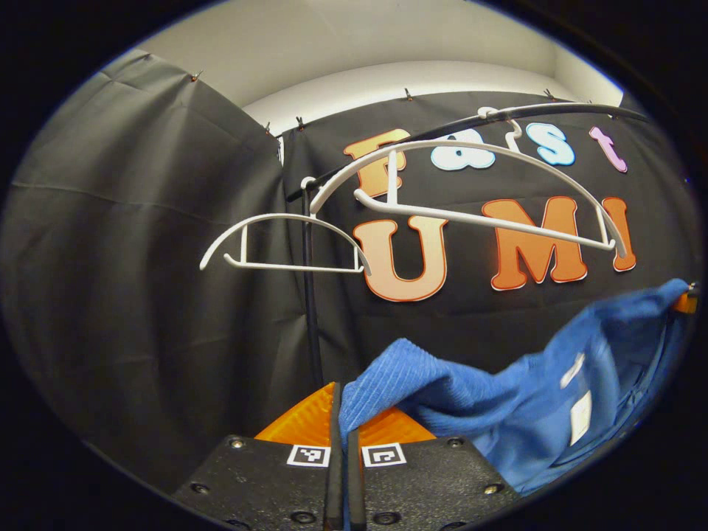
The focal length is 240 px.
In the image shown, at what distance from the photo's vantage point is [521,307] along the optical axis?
603 mm

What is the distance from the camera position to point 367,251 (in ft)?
2.69

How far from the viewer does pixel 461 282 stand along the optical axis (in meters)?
0.69

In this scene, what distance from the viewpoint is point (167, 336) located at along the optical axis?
0.37m

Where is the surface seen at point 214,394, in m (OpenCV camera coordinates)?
(-0.348, 0.368, 0.429)

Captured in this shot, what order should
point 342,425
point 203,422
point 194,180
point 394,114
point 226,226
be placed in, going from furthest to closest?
point 394,114
point 226,226
point 194,180
point 203,422
point 342,425

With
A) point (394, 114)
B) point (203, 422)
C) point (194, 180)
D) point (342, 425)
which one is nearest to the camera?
point (342, 425)

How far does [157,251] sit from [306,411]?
1.673 feet

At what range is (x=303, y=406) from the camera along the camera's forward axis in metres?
0.10

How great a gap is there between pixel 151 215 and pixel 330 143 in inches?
29.58

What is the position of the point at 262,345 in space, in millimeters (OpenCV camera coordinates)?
(-282, 283, 656)

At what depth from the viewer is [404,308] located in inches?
30.08

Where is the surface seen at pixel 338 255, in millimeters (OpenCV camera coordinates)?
(-62, -45, 928)

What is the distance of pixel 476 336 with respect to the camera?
660 millimetres

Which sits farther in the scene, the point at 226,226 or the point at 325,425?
the point at 226,226

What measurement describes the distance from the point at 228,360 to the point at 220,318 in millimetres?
131

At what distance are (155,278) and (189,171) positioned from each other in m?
0.34

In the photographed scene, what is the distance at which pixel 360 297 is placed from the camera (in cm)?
83.5

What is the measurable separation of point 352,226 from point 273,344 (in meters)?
0.54

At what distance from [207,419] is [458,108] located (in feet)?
4.68

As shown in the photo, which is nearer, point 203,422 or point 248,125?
point 203,422

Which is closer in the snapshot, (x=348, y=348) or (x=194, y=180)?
(x=194, y=180)

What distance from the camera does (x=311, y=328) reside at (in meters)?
0.37
